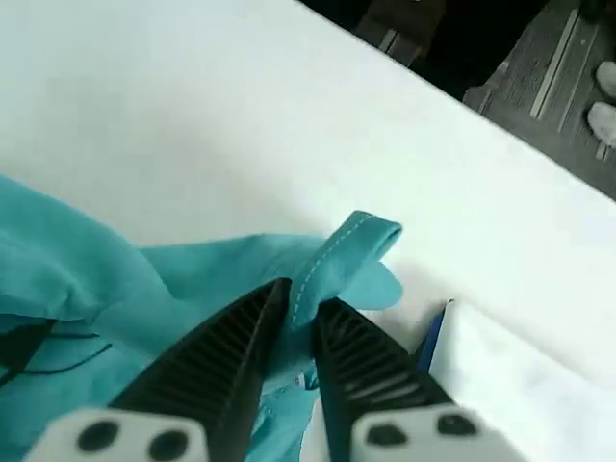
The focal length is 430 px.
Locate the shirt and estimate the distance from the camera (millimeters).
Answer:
(97,290), 210 millimeters

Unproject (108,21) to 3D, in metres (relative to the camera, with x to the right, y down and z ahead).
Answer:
(-0.146, -0.145, 0.302)

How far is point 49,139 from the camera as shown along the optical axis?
277mm

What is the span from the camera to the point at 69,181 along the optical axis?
0.274 metres

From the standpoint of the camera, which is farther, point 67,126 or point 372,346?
point 67,126

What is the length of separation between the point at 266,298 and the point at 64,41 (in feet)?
0.893

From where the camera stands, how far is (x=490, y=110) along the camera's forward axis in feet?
3.999

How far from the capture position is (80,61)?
29.2 cm

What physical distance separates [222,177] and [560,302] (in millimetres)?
257

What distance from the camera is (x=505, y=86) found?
49.08 inches

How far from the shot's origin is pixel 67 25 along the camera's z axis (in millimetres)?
296

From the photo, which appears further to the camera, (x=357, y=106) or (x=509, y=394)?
(x=357, y=106)

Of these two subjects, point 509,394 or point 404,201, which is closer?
point 509,394

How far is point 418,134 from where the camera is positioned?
1.075 ft

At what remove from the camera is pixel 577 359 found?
309 millimetres

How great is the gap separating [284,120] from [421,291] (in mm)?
154

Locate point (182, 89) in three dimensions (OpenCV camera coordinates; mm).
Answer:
(-94, -99, 301)

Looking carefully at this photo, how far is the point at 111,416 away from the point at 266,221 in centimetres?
21.9
